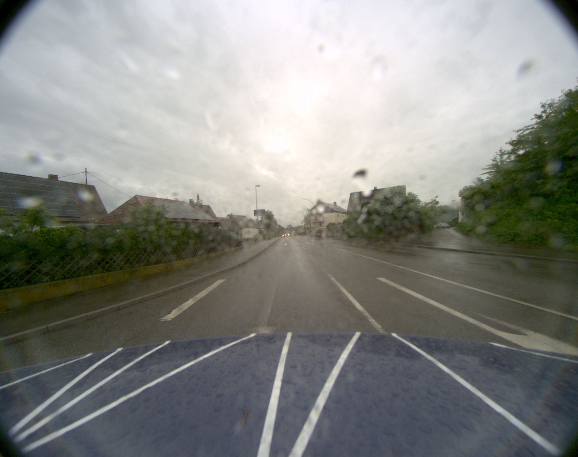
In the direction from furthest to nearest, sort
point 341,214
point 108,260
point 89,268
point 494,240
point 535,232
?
point 341,214 > point 494,240 > point 535,232 > point 108,260 > point 89,268

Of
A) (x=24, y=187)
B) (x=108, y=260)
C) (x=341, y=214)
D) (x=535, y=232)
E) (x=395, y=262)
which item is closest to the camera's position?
(x=108, y=260)

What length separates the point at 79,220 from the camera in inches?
843

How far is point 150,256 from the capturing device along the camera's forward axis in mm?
7220

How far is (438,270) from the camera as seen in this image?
7.53 m

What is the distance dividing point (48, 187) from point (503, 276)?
3644cm

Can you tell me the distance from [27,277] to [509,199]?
29036 mm

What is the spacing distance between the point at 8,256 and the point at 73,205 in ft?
82.1

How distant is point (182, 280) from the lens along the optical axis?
7.03 meters

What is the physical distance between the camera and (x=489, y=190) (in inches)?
823

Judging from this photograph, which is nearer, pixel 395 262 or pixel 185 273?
pixel 185 273

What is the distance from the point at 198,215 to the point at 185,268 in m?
12.0

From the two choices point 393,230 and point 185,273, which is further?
point 393,230

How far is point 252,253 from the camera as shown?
13.7 meters

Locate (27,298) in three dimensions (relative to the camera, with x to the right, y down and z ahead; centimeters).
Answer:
(-597, 155, 462)

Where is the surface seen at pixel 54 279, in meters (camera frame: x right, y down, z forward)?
(-5.93, 1.23, 5.12)

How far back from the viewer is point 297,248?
18224 millimetres

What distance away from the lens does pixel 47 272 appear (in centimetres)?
497

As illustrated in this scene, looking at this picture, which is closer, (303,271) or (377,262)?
(303,271)

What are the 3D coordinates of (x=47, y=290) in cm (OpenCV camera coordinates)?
(-585, 145, 490)

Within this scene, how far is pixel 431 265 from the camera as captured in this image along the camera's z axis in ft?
28.1

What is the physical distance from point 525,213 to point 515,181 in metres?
3.35

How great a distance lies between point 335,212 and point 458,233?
45860 mm
